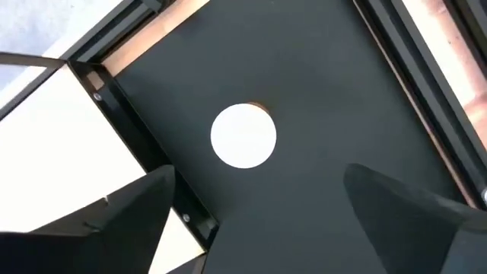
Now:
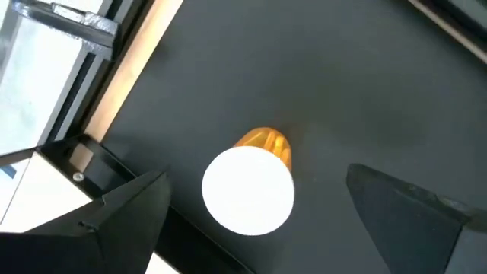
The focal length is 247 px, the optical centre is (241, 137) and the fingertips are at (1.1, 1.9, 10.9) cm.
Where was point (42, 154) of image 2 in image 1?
[71, 68]
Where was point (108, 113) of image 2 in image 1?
[130, 54]
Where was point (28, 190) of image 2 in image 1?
[47, 96]
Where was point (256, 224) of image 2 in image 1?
[245, 156]
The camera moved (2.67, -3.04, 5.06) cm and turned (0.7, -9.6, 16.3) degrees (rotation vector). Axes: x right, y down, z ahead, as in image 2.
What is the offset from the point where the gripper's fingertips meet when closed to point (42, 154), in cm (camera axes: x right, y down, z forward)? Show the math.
In image 1: (71, 68)
Lens distortion: small
With the camera's turn undone = (71, 68) rotated by (-0.7, 9.6, -16.3) degrees = (116, 118)
Parallax in x = 116 - 42 = 74 px
Pixels from centre = 116 - 241 = -125 px
Depth = (focal length × move right - pixels from centre × move ahead) / parallax = (247 × 2.67 - (-125) × 5.06) / 74 = (659.49 - (-632.5)) / 74 = 1291.99 / 74 = 17.5 cm
Right of the camera ≈ -14.3 cm
Down from the camera ≈ 1.2 cm
Offset = (right, down, depth) - fingertips = (-14.3, 1.2, 17.5) - (1.1, 1.9, 10.9) = (-15.4, -0.7, 6.6) cm
Between the fingers? no
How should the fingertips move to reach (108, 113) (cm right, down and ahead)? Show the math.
In image 1: (130, 54)
Lens distortion: small
With the camera's turn undone = (130, 54) rotated by (-0.7, 9.6, -16.3) degrees = (160, 89)
Parallax in x = 160 - 108 = 52 px
Pixels from centre = 160 - 241 = -81 px
Depth = (focal length × move right - pixels from centre × move ahead) / parallax = (247 × 2.67 - (-81) × 5.06) / 52 = (659.49 - (-409.86)) / 52 = 1069.35 / 52 = 20.6 cm
Right of the camera = (x - centre x) × depth / focal length = (108 - 241) × 20.6 / 247 = -11.1 cm
Down from the camera = (y - centre y) × depth / focal length = (113 - 137) × 20.6 / 247 = -2.0 cm
Offset = (right, down, depth) - fingertips = (-11.1, -2.0, 20.6) - (1.1, 1.9, 10.9) = (-12.2, -3.9, 9.7) cm
Between the fingers? no
